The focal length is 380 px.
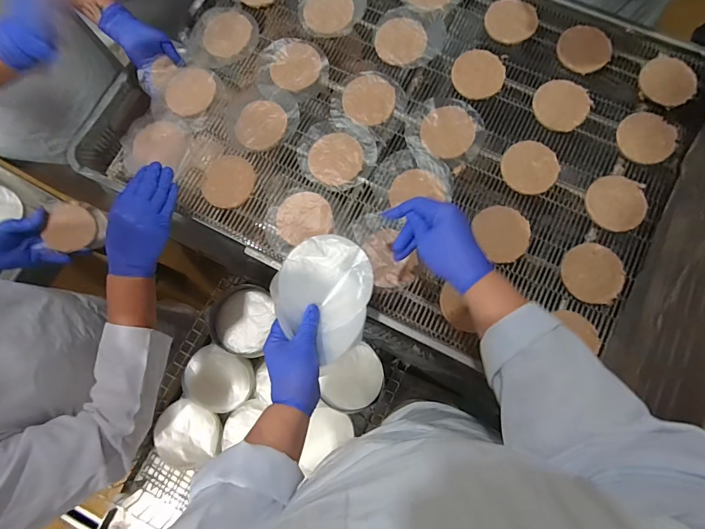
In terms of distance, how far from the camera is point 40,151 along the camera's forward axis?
34.71 inches

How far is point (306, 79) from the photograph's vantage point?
0.640 metres

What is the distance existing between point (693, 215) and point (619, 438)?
1.038 feet

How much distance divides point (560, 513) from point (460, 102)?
582 mm

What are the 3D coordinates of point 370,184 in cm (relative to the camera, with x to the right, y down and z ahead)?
(2.9, -12.5, 59.7)

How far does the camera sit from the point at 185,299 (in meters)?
1.617

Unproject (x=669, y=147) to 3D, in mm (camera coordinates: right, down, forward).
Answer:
(487, -180, 587)

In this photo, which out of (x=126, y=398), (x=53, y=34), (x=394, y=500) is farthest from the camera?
(x=53, y=34)

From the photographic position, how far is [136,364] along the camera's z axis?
20.70 inches

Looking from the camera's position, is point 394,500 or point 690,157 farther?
point 690,157

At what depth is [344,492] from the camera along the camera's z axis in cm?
23.7

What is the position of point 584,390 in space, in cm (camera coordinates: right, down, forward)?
(21.1, 11.4, 34.7)

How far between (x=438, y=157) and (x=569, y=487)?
486 mm

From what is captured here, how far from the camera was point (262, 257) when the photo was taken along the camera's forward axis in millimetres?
574

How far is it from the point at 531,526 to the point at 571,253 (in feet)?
1.539

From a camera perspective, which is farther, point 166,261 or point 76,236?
point 166,261

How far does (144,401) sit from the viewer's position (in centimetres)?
53.4

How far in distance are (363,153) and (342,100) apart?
10.1 cm

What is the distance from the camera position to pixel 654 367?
0.420 metres

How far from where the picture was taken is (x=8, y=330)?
50.1 centimetres

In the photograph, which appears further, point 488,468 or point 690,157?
point 690,157

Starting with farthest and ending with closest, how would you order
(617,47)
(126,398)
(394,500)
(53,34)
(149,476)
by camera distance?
(149,476), (617,47), (53,34), (126,398), (394,500)

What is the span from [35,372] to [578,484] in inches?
22.85
